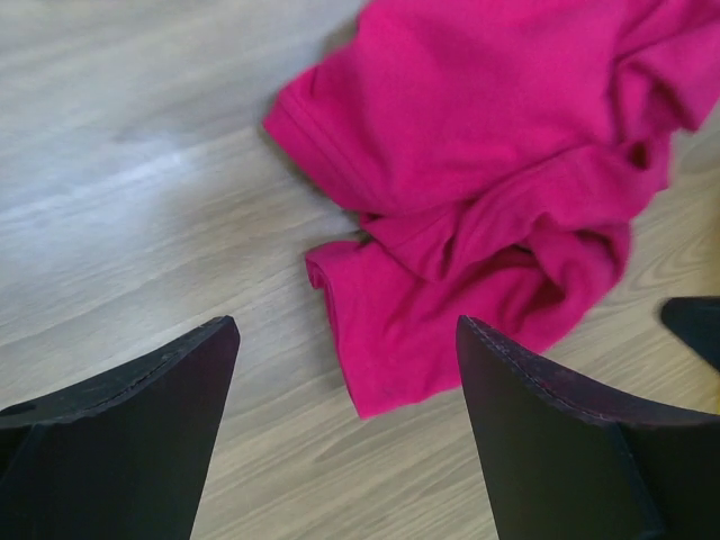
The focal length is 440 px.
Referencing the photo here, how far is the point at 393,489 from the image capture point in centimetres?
30.5

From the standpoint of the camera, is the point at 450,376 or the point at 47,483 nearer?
the point at 47,483

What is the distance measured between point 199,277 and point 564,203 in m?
0.182

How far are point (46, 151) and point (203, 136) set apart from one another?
0.068 meters

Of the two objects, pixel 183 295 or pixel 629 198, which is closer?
pixel 629 198

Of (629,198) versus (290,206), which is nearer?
(629,198)

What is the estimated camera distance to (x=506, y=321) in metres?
0.233

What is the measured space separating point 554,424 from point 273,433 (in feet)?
0.728

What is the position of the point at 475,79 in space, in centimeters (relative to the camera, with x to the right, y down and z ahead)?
(5.0, -8.7, 19.4)

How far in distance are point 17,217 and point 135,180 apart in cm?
5.4

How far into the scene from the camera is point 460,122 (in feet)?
0.658

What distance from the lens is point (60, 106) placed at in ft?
0.632

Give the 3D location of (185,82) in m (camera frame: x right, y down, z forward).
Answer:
(-0.083, -0.091, 0.204)

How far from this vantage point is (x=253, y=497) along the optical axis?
27.4cm

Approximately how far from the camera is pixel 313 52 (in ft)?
0.711

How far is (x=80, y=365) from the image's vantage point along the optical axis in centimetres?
22.3

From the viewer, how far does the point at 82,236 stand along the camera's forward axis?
8.21 inches
